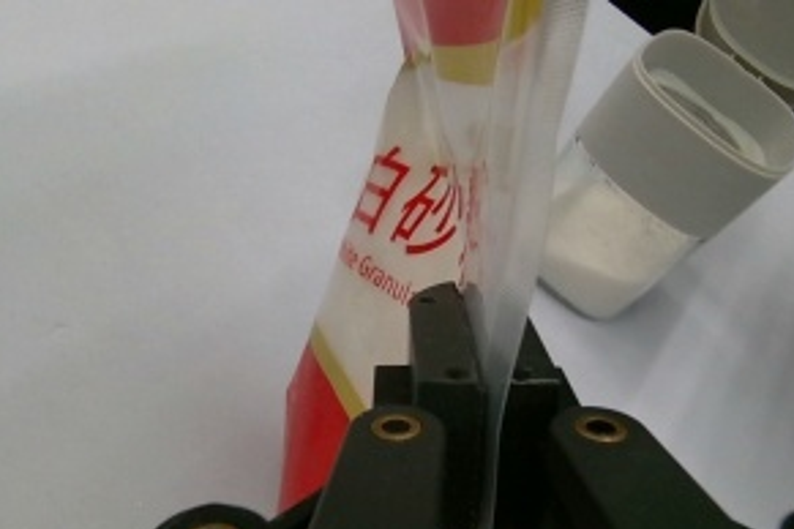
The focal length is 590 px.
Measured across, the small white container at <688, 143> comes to 6.8 centimeters.
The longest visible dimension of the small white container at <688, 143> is 12.2 centimeters.
